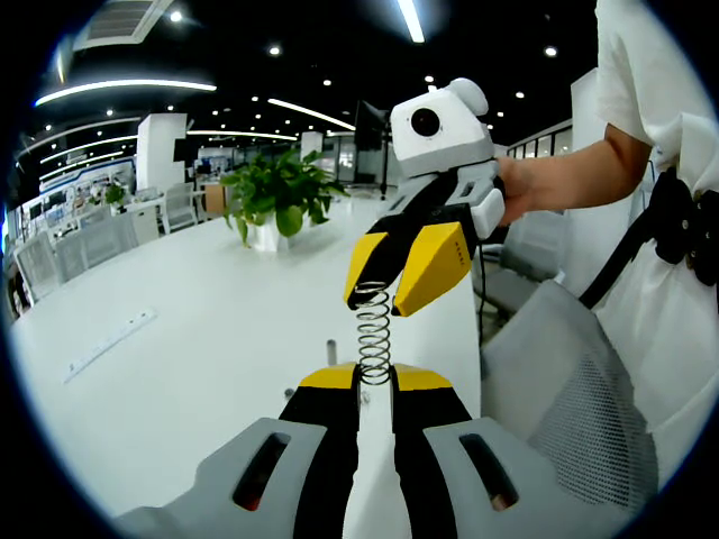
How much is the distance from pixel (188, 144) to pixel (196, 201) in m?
1.095 m
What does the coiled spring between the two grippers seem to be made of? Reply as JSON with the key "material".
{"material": "metal"}
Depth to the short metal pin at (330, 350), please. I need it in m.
0.267 m
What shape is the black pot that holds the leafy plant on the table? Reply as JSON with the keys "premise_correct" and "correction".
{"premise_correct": false, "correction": "The pot is white, not black."}
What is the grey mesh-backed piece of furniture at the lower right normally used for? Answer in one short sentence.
It is a chair, normally used for sitting on.
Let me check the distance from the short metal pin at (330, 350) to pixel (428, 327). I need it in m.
0.200 m
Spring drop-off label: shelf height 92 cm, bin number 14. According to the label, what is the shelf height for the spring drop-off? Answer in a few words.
92 cm
